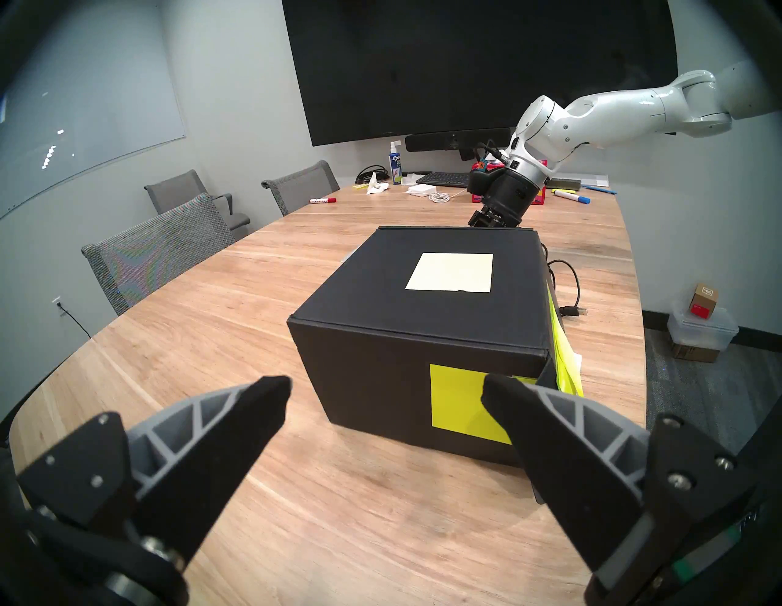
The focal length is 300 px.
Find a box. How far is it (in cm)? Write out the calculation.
Position in the image: (423, 304)
Endpoints: (295, 343), (553, 347)
Size in the image = √((553 - 295)² + (347 - 343)²) = 258 px
Actual size ≈ 20.8 cm
Depth = focal length × actual size / size in the image = 300 × 20.8 / 258 = 24.2 cm
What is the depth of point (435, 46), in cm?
106.4
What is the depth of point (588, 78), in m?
0.898
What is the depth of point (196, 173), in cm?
224.3
